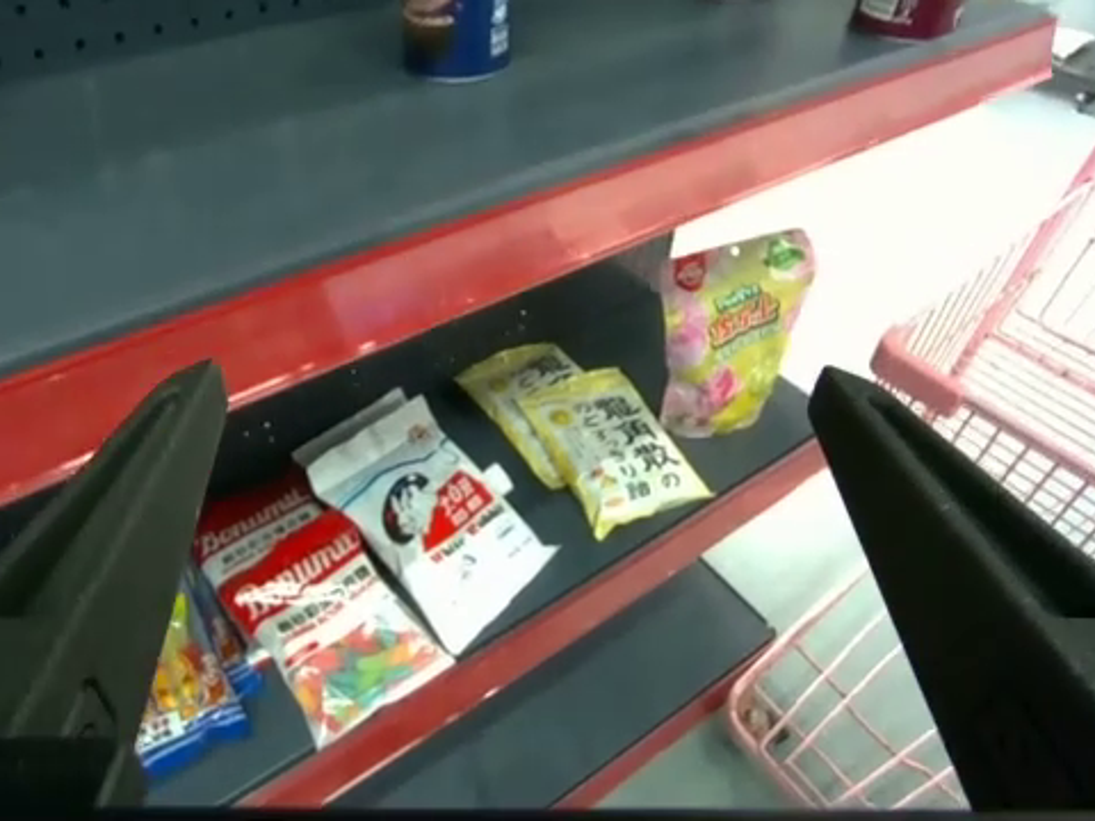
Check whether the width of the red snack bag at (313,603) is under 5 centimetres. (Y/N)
N
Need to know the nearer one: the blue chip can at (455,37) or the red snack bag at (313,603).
The blue chip can
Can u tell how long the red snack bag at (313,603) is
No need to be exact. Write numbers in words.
Sixteen centimetres
